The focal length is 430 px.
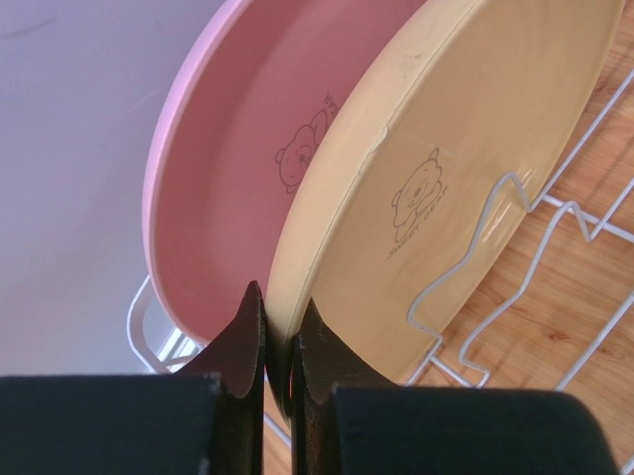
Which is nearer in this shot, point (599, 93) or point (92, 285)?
point (599, 93)

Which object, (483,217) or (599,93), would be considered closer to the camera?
(483,217)

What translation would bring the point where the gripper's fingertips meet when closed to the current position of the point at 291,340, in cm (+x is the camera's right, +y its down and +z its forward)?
(0.6, 0.3, -4.9)

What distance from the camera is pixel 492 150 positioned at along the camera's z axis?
0.191 meters

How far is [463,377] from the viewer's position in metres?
0.262

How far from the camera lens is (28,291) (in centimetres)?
25.9

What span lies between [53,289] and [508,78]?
0.285 meters

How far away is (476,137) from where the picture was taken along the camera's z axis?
0.575 feet

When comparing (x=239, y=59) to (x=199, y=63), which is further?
(x=239, y=59)

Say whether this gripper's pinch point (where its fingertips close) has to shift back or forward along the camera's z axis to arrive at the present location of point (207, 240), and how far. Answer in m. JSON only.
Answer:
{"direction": "forward", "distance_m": 0.030}

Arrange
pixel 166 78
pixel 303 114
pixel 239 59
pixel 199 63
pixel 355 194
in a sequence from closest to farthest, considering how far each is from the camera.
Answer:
pixel 355 194 → pixel 199 63 → pixel 239 59 → pixel 303 114 → pixel 166 78

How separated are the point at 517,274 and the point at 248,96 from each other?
0.630 ft

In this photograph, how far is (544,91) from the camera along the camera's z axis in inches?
7.36

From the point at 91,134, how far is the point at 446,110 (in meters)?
0.199

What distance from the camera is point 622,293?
0.242m

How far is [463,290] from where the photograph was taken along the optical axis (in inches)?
9.83

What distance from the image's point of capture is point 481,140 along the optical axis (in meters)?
0.180

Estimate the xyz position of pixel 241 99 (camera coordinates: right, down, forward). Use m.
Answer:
(-0.029, -0.052, 0.159)

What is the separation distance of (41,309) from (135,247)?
74 mm

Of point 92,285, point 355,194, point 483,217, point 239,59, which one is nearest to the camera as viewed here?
point 355,194

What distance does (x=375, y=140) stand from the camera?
0.089 meters

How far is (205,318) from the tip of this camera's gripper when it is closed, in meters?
0.053

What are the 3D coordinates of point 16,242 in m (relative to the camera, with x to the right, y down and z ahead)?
(-0.178, 0.003, 0.240)

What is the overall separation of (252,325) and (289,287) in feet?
0.044

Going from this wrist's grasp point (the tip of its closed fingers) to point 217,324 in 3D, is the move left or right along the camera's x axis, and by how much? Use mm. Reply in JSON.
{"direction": "left", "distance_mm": 33}

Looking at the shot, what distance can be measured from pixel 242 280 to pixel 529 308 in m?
0.168

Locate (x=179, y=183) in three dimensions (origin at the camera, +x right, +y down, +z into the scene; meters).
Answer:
(-0.046, -0.018, 0.140)
